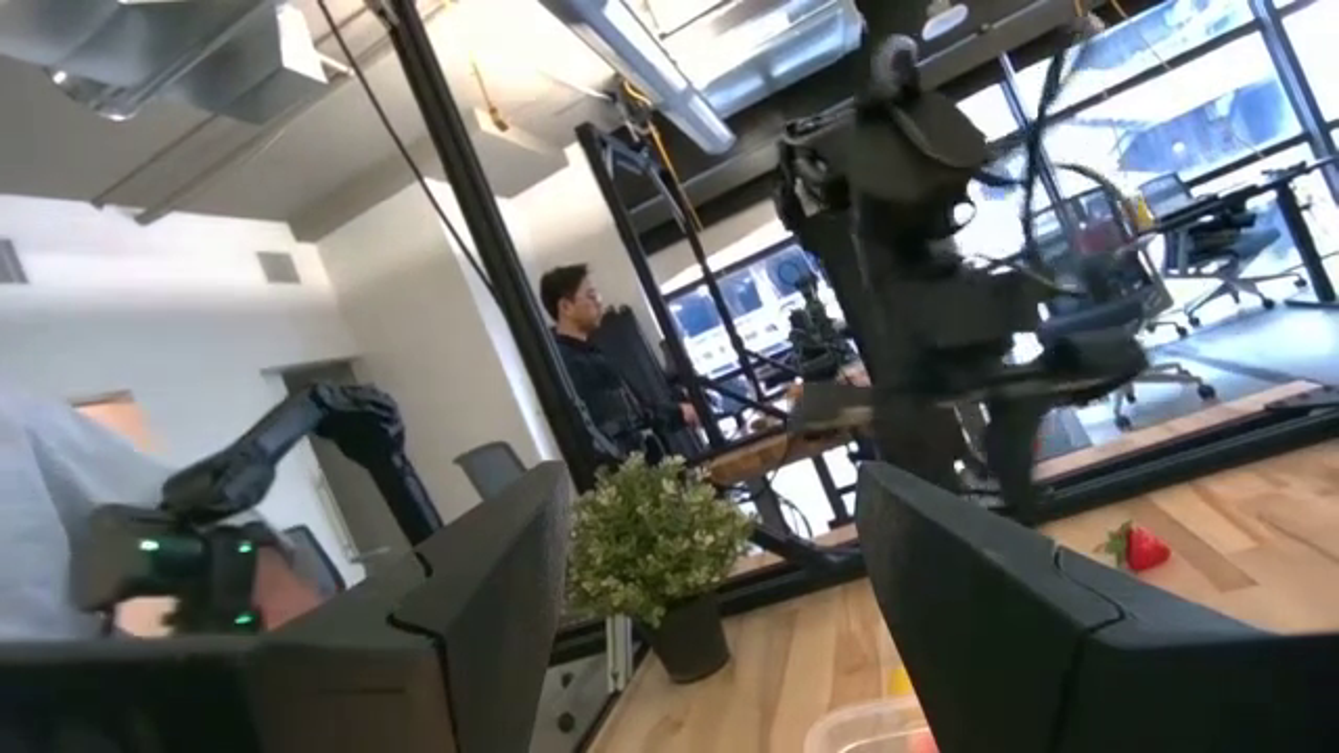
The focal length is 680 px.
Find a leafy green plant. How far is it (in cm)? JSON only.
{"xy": [657, 532], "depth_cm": 62.8}
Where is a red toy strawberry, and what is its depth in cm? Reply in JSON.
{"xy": [1137, 546], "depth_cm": 52.9}
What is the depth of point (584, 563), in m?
0.634
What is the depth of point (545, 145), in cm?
424.9
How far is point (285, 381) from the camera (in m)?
3.808
